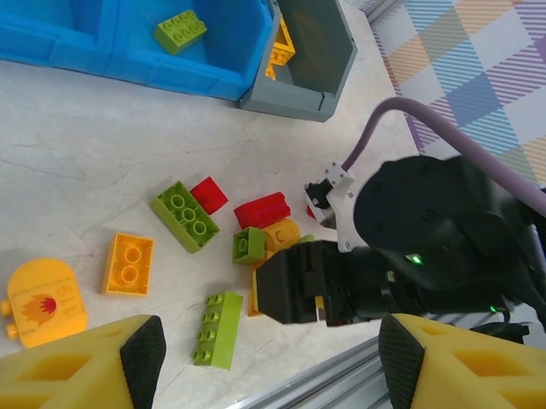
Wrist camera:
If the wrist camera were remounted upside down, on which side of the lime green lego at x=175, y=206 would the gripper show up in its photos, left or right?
Left

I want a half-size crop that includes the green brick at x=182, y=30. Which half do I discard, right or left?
Right

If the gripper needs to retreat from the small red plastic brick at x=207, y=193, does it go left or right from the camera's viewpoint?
Right

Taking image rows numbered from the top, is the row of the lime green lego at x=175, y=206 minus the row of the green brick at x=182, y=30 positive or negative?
Positive

